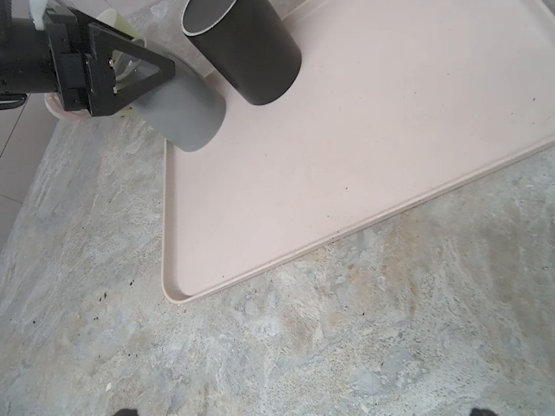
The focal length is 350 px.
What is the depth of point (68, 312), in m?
0.452
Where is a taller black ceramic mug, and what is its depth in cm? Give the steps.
Location: (233, 25)
Edges: (212, 64), (273, 8)
Span in the image = √((273 - 212)² + (64 - 8)²) = 83 px
True span ≈ 7.5 cm
Depth = focal length · true span / span in the image = 350 · 7.5 / 83 = 31.6 cm
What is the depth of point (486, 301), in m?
0.220
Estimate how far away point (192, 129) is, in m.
0.401
